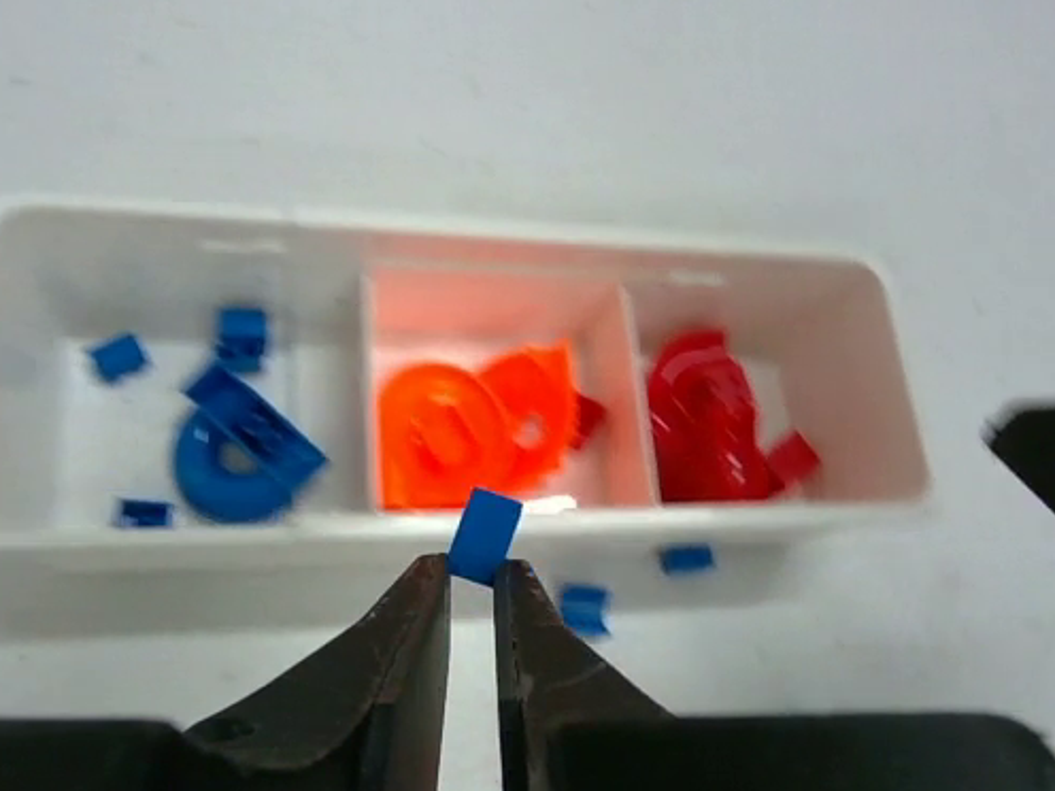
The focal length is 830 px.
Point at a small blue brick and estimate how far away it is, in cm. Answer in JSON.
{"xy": [679, 560], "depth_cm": 29.3}
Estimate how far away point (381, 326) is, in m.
0.288
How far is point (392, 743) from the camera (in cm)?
8.0
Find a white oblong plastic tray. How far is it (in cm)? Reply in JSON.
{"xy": [41, 443], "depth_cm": 25.0}
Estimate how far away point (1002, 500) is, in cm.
34.6
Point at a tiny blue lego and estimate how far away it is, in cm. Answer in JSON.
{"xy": [486, 528], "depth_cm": 15.3}
